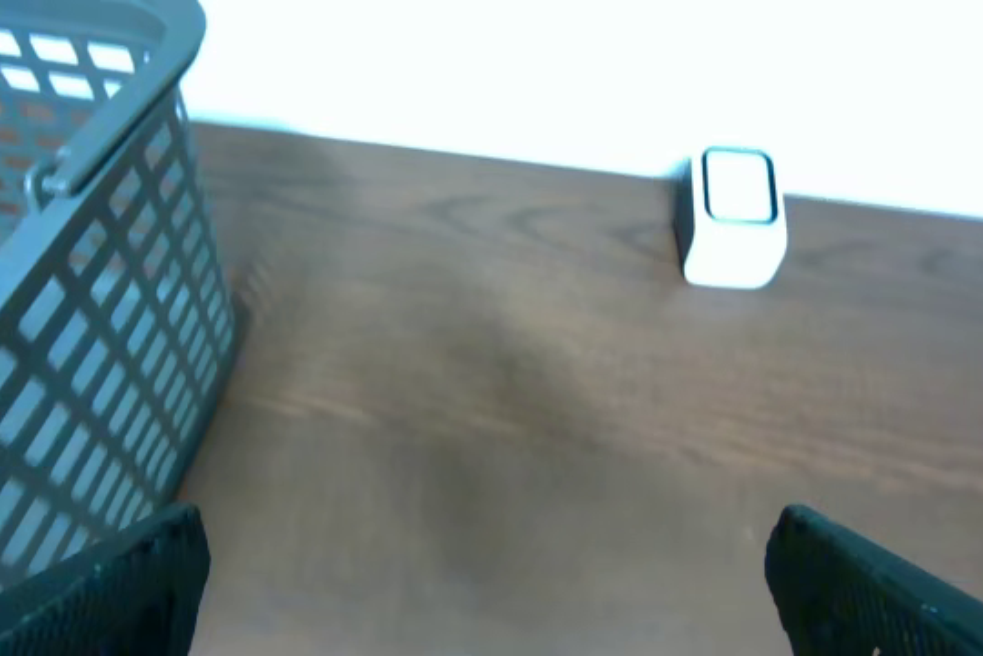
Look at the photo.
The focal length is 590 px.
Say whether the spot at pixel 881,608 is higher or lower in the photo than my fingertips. lower
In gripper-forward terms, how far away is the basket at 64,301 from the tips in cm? 16.2 centimeters
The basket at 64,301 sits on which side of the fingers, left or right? left
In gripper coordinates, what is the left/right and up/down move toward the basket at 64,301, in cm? left by 18.1 centimeters; down by 2.9 centimeters
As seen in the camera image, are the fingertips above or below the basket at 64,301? below
